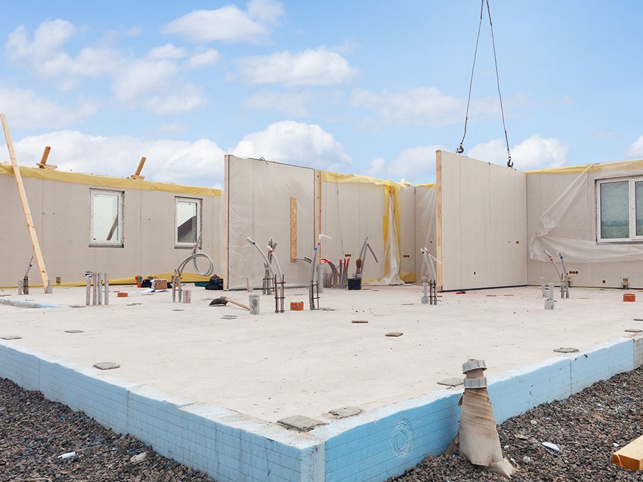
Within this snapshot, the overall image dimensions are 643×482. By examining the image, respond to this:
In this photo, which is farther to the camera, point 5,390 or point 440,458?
point 5,390

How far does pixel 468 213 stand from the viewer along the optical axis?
9.02 metres

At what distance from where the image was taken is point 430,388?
7.25 feet

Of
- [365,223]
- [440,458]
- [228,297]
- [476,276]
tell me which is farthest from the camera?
[365,223]

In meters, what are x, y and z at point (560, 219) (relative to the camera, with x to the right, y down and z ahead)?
(4.50, -0.40, 9.88)

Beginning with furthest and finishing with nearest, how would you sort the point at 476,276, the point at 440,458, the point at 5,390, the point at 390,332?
the point at 476,276
the point at 390,332
the point at 5,390
the point at 440,458

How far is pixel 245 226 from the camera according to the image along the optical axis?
9.20 metres

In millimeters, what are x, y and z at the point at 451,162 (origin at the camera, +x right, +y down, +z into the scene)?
(2120, -1269, 8675)

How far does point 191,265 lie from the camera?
1228 centimetres

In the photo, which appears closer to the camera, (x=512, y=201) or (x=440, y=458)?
(x=440, y=458)

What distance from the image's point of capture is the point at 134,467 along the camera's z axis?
6.42ft

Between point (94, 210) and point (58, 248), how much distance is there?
101 cm

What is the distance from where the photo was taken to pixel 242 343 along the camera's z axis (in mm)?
3549

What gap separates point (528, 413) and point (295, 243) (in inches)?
303

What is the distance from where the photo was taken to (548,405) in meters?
2.46

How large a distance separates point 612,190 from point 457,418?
8.84 metres

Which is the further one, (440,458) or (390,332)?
(390,332)

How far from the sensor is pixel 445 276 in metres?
8.57

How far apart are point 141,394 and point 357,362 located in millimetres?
1110

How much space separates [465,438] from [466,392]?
0.16 metres

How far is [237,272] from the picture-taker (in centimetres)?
911

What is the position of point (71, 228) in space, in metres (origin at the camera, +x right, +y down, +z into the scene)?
(-4.61, -0.24, 10.53)

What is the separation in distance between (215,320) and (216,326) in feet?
1.54
